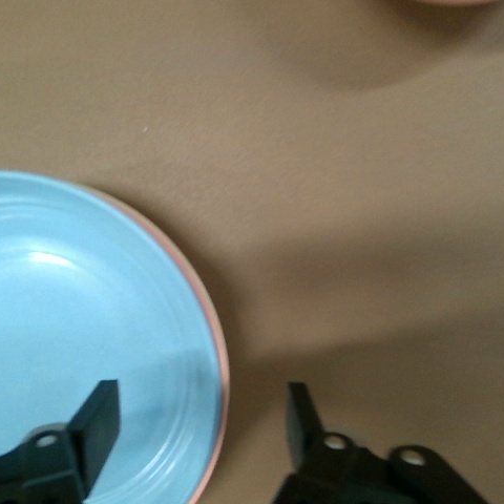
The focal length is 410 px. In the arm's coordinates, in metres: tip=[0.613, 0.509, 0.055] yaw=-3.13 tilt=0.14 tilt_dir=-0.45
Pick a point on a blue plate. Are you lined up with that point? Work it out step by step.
Blue plate: at (39, 291)
Spot straight below the gripper: (218, 372)
Gap right in the image ~ -0.101 m
Gap up in the image ~ 0.037 m
Image right, in the arm's axes = (cos(yaw), sin(yaw)) = (cos(-3.13), sin(-3.13)) = (-1.000, -0.012)
Image up, in the arm's axes = (-sin(yaw), cos(yaw)) = (0.012, -1.000)
Move = gap right * image right + gap up * image up = -0.101 * (-1.000, -0.012) + 0.037 * (0.012, -1.000) = (0.101, -0.036) m
Goal = tip + move = (0.613, 0.509) + (0.101, -0.036) = (0.714, 0.473) m
Distance to move = sqrt(0.101**2 + (-0.036)**2) = 0.107 m
Lined up (within 0.02 m)? 0.107 >= 0.02, so no
